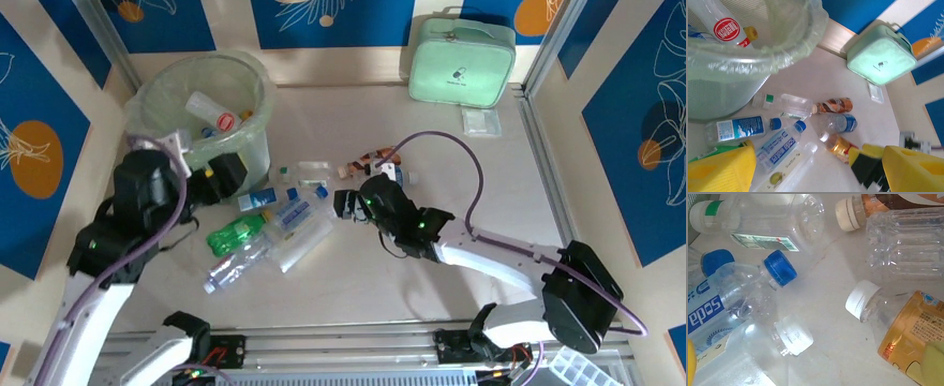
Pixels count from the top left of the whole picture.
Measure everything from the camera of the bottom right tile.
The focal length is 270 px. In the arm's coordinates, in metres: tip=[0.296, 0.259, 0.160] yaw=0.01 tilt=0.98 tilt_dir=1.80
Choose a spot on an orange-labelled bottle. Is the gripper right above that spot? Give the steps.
Orange-labelled bottle: at (928, 333)
Going straight down, the gripper lands at: (863, 377)
Offset right in the image: about 0.050 m
Offset up in the image: about 0.021 m
Image right, in the arm's axes = (cos(yaw), sin(yaw)) = (cos(0.01), sin(0.01)) = (1.000, 0.010)
Image up, in the arm's axes = (-sin(yaw), cos(yaw)) = (-0.010, 1.000)
Move = offset right * image right + offset up * image up = 0.050 * (1.000, 0.010) + 0.021 * (-0.010, 1.000) = (0.050, 0.022) m
Goal = tip + move = (0.296, 0.259) + (0.050, 0.022) = (0.346, 0.281) m
Length of the move = sqrt(0.050^2 + 0.022^2) = 0.055 m
Lined up (within 0.02 m)? 0.055 >= 0.02, so no
